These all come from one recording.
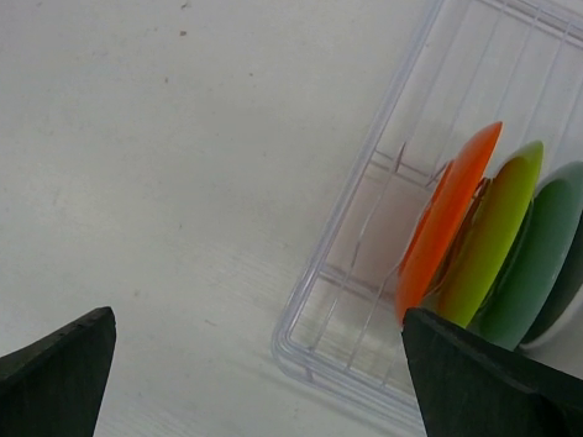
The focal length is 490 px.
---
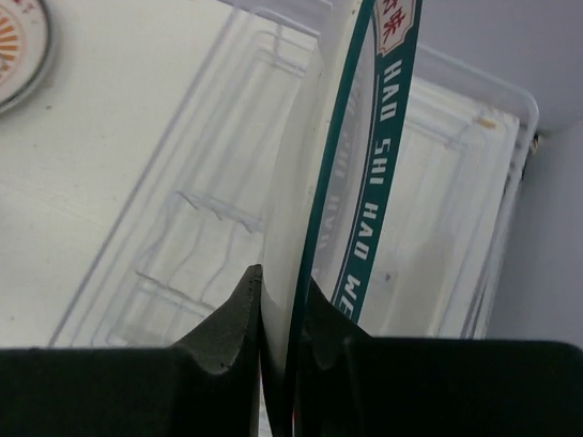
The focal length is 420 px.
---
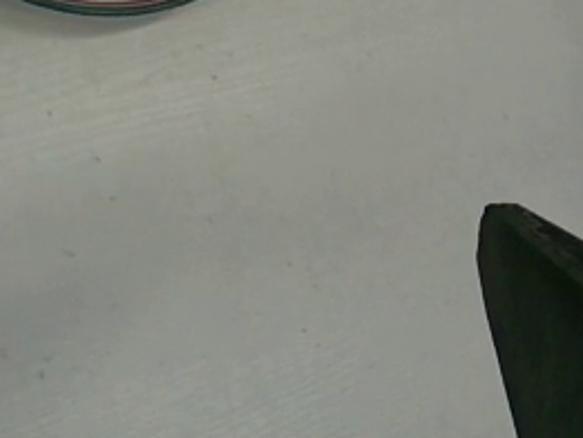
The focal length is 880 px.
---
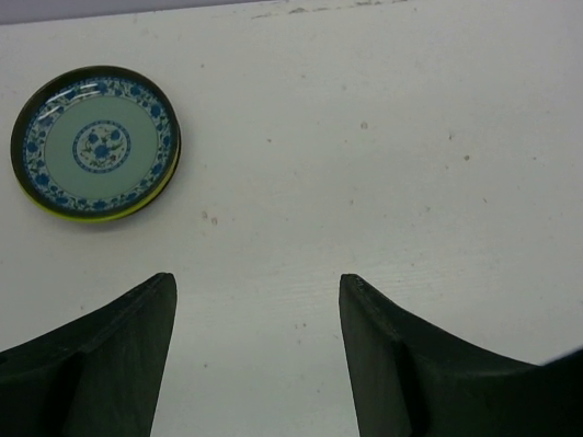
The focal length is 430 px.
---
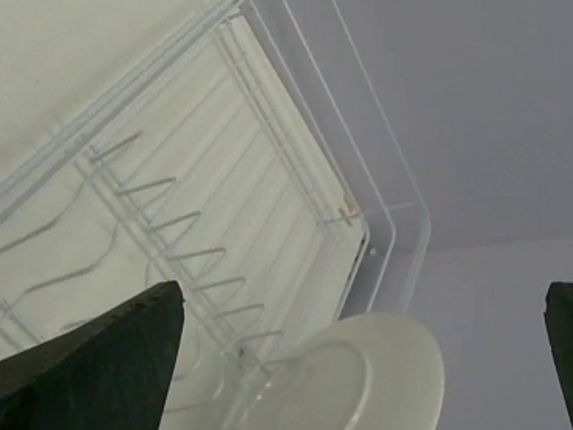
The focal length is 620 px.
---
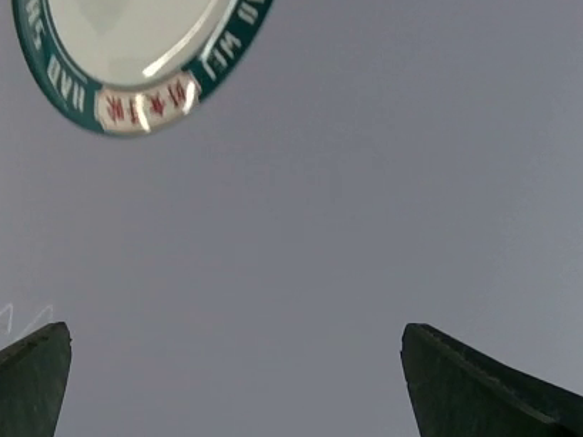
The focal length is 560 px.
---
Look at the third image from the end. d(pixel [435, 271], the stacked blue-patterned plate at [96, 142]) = 34.0 centimetres
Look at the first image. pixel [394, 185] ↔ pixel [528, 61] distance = 17.7 centimetres
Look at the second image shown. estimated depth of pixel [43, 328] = 41.5 centimetres
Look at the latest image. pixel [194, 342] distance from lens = 61.9 centimetres
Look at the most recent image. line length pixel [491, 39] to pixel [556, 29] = 6.1 centimetres
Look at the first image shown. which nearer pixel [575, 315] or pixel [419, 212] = pixel [575, 315]
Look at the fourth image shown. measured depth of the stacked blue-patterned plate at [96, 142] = 39.4 centimetres
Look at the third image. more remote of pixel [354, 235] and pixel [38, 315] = pixel [354, 235]
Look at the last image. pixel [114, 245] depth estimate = 58.6 centimetres
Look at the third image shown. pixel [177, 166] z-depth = 37.8 centimetres
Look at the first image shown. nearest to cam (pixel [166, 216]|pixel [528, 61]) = pixel [166, 216]
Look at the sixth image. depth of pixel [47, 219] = 56.8 centimetres
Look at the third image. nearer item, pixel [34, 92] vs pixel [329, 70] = pixel [34, 92]
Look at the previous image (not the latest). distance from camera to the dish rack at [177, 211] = 49.4 centimetres
